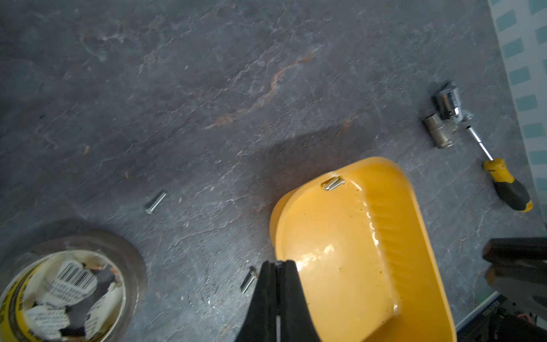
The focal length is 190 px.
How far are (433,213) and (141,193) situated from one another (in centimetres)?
40.8

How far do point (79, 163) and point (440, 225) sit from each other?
477mm

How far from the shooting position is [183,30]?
21.1cm

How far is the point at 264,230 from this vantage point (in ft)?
0.730

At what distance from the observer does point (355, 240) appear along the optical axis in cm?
25.5

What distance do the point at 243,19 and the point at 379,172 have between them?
0.237 m

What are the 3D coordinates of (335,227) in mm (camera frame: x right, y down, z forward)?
(78, 74, 247)

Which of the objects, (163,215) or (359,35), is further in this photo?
(359,35)

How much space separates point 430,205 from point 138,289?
39.8 cm

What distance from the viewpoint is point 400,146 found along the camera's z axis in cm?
29.7

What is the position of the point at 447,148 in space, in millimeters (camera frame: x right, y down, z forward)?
(298, -30, 329)

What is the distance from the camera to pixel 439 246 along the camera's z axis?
0.305 meters

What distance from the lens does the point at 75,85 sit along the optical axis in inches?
7.05

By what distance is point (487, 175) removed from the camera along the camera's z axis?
14.01 inches

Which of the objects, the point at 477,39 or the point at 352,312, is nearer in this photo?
the point at 352,312

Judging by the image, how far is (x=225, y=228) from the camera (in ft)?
0.690

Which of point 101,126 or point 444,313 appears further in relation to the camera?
point 444,313

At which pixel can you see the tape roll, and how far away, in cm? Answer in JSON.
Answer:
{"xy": [130, 267], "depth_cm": 16.6}
